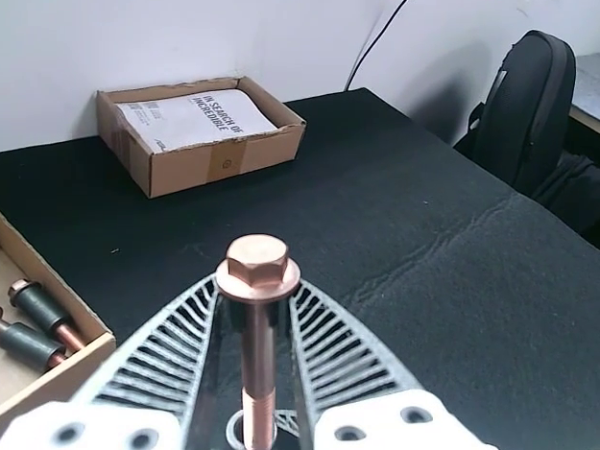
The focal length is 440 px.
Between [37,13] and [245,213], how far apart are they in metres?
0.241

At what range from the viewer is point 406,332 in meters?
0.392

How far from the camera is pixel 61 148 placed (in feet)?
1.350

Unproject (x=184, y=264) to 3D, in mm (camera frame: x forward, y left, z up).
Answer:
(357, 95, -32)

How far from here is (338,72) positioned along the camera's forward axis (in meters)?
0.666

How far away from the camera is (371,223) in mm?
499

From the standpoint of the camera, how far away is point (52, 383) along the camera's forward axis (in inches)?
9.27

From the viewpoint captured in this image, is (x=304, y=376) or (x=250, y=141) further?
(x=250, y=141)

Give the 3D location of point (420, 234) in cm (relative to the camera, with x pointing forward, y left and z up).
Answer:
(51.4, -14.0, -1.1)

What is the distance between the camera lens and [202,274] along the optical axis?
0.356 m

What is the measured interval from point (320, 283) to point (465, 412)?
0.154 m

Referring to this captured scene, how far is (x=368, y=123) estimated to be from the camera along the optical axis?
0.700 meters

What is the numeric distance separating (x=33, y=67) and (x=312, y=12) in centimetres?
33.2

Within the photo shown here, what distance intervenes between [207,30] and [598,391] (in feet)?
1.763

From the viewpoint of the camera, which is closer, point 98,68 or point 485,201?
point 98,68

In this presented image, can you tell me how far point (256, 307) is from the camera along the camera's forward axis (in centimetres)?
11.6

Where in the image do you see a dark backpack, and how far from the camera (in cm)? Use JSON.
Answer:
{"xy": [527, 102], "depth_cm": 79.1}

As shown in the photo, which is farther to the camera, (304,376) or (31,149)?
(31,149)

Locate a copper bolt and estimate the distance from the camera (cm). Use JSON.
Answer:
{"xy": [255, 312], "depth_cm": 11.7}
